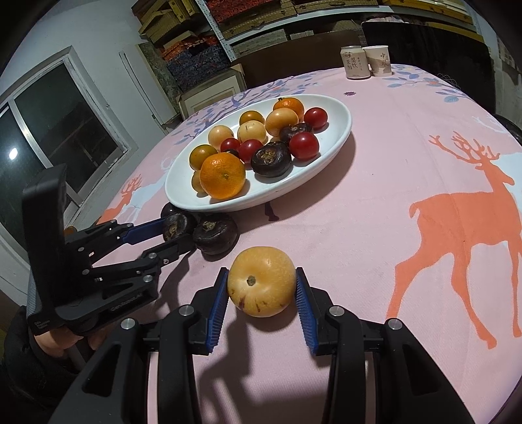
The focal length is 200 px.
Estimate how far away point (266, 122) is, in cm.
23.8
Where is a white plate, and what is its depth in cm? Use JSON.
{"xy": [182, 192], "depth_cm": 24.1}
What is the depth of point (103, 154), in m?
1.127
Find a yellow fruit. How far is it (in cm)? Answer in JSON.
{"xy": [261, 281], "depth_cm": 10.1}
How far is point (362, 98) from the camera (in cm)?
28.0
